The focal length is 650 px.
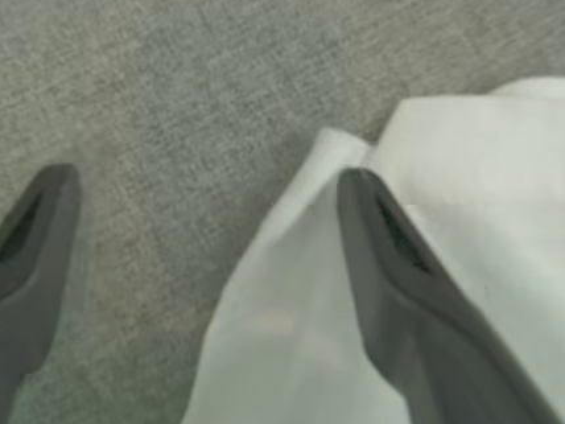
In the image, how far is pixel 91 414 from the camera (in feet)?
0.338

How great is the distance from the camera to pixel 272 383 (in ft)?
0.351

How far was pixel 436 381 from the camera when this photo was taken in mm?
76

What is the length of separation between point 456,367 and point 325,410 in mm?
37

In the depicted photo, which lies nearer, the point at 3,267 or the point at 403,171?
the point at 3,267

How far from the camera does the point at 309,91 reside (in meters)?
0.110

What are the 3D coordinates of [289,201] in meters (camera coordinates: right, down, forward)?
(0.001, -0.002, 0.108)

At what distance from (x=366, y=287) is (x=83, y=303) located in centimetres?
4.5

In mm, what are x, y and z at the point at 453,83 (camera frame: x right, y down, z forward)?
(29, -23, 115)

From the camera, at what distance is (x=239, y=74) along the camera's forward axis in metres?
0.108

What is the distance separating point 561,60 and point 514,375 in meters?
0.068

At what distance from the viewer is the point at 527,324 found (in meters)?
0.113

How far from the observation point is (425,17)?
0.115m

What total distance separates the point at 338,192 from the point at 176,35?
3.8 centimetres

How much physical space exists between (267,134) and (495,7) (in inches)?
1.85

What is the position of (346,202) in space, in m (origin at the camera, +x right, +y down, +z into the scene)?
(0.010, -0.002, 0.101)

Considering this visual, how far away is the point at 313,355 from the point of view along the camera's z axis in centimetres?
10.8

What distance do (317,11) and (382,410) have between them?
67 mm

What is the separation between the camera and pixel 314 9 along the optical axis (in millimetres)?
111
